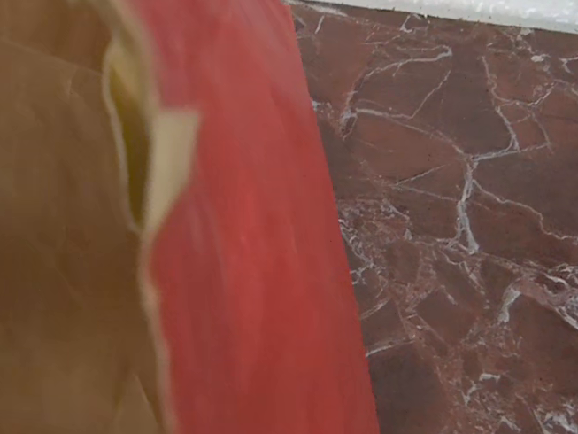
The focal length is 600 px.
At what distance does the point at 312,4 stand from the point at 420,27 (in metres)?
0.099

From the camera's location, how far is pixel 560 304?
17.42 inches

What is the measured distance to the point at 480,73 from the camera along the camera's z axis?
1.774 ft

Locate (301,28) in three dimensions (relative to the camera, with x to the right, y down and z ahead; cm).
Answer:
(0.8, -15.0, 52.4)

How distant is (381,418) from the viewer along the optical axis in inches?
14.72

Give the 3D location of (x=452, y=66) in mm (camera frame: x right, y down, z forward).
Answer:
(140, -121, 539)

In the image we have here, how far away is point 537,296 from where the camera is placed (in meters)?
0.442

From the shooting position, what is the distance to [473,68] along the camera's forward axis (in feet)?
1.779

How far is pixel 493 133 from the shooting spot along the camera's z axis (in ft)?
1.673

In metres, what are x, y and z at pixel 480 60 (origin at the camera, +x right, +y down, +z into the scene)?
(0.166, -0.128, 0.549)

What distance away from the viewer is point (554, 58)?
570mm

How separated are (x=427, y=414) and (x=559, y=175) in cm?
23.1

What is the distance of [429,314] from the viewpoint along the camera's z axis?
41.7 cm

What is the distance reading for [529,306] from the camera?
0.437 m
